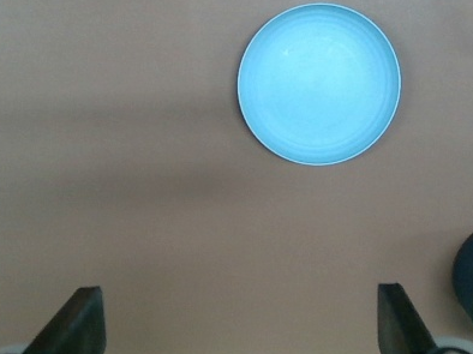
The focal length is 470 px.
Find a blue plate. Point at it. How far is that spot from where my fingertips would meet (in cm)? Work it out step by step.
Where the fingertips would meet: at (242, 291), depth ~ 16.4 cm
Blue plate: at (318, 83), depth ~ 58.3 cm
Ahead = object depth - fingertip depth = 58.3 - 16.4 = 41.9 cm
Right of the fingertips ~ 6.8 cm
Down from the fingertips ~ -10.8 cm
Distance = sqrt(ahead**2 + right**2 + down**2) = sqrt(41.9**2 + 6.8**2 + (-10.8)**2) = 43.8 cm
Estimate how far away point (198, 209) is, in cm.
61.7
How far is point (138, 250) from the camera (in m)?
0.627
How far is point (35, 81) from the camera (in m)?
0.585
